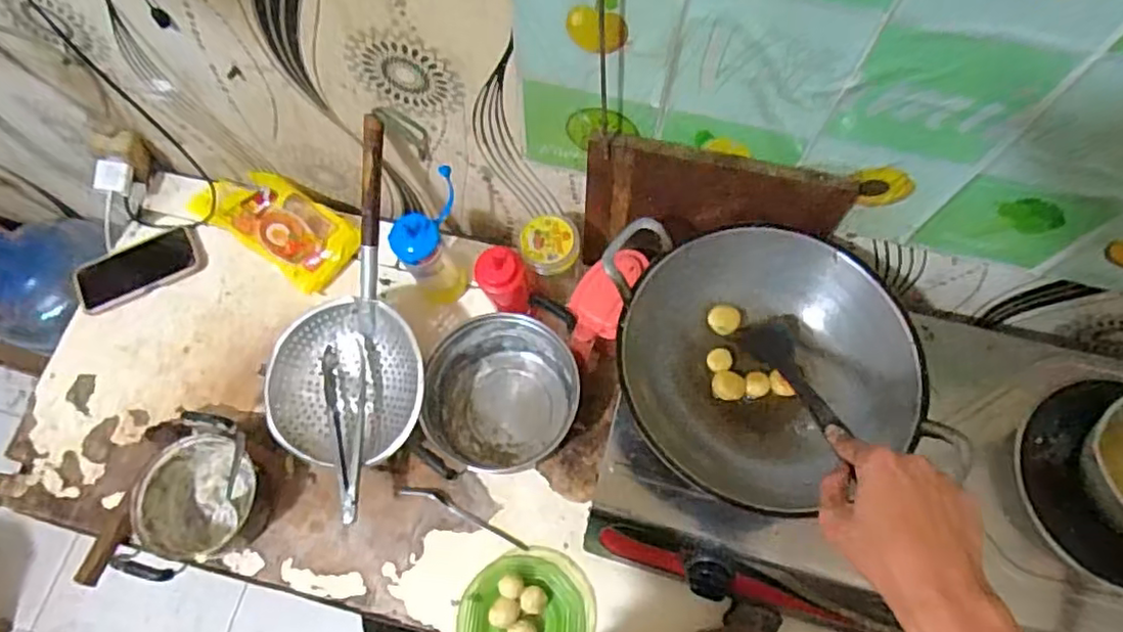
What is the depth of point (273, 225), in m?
0.936
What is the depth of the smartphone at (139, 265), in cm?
96.0
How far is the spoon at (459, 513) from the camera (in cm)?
84.0
